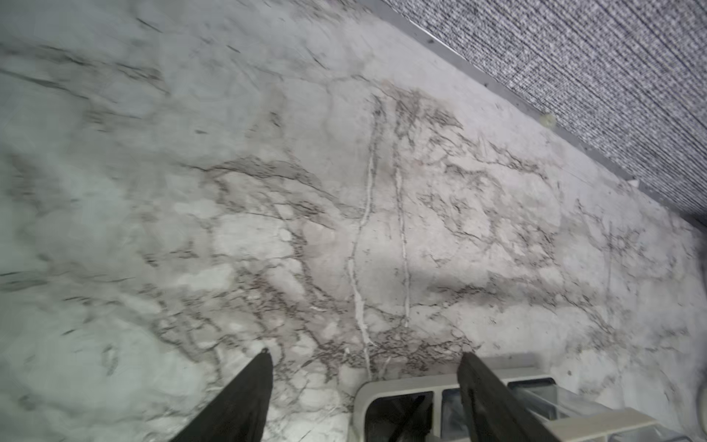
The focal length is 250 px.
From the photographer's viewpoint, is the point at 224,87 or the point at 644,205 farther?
the point at 644,205

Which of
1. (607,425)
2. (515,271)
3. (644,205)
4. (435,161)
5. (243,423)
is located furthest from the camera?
(644,205)

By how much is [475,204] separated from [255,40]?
10.19 inches

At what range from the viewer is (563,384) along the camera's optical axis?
287mm

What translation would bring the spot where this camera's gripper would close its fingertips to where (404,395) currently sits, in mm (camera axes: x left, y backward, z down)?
(-35, -111, 82)

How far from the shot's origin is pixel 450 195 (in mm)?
264

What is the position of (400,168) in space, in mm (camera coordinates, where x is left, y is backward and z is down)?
(-40, -247, -53)

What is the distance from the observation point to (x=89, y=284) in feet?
0.520

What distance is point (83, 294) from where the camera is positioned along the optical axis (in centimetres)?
15.7

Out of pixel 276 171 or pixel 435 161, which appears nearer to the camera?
pixel 276 171

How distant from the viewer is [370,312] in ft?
0.722

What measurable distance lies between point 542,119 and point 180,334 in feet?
1.473

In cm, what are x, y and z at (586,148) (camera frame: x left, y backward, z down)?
(-32.0, -35.1, -10.3)

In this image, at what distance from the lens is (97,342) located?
15.7cm

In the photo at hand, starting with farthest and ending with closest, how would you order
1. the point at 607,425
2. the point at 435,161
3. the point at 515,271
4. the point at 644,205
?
1. the point at 644,205
2. the point at 515,271
3. the point at 435,161
4. the point at 607,425

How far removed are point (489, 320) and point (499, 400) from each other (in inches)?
8.73

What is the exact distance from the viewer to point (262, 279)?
0.193 m

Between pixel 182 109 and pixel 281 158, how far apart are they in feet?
0.255

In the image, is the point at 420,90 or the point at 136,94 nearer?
the point at 136,94

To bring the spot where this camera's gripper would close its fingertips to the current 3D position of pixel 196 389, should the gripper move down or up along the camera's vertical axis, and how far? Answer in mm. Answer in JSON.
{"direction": "down", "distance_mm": 56}

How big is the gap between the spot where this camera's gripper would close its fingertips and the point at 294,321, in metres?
0.118

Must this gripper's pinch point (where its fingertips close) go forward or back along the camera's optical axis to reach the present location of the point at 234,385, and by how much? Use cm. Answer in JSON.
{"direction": "back", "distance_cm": 2.1}

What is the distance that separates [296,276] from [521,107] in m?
0.334

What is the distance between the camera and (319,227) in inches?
8.39

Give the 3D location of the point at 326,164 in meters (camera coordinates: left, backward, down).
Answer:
(0.031, -0.221, -0.051)

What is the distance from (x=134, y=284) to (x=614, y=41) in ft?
1.607

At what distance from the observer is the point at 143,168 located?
0.574 ft
